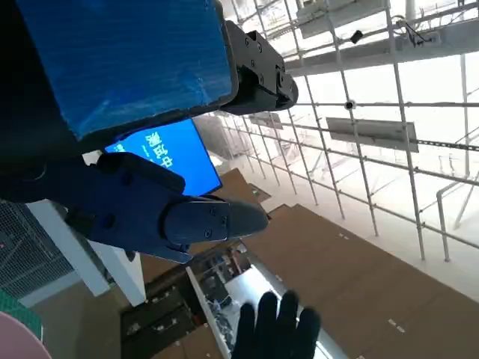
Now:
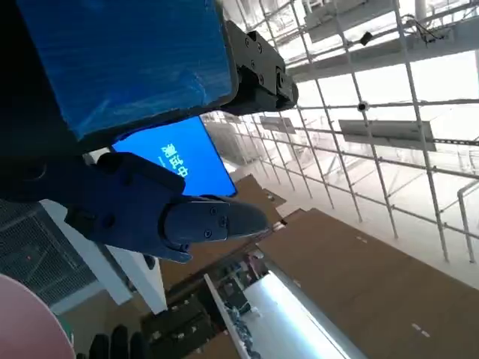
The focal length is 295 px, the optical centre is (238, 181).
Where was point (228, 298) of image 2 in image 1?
[210, 291]
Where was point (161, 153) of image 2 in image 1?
[145, 142]
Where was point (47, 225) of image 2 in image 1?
[22, 212]
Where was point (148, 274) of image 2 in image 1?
[128, 267]
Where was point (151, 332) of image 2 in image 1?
[130, 324]
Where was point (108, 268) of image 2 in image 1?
[86, 259]
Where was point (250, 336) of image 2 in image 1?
[230, 329]
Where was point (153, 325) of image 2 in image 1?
[131, 317]
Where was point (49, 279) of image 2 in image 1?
[23, 269]
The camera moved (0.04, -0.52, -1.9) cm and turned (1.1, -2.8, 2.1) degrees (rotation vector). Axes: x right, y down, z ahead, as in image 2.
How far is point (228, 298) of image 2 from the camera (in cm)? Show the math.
Same point in image 1: (210, 291)
Lens distortion: small
Without the rotation = (210, 291) rotated by (-1.1, 2.8, -2.1) degrees = (228, 298)
Parallax in x = 228 - 228 = 0 px, too small to triangulate
Depth ~ 313.6 cm
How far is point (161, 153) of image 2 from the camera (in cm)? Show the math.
Same point in image 1: (145, 142)
Lens distortion: small
Without the rotation = (145, 142) rotated by (-1.1, 2.8, -2.1) degrees = (160, 151)
Parallax in y = 151 - 153 = -2 px, too small to triangulate
Depth ~ 122.0 cm
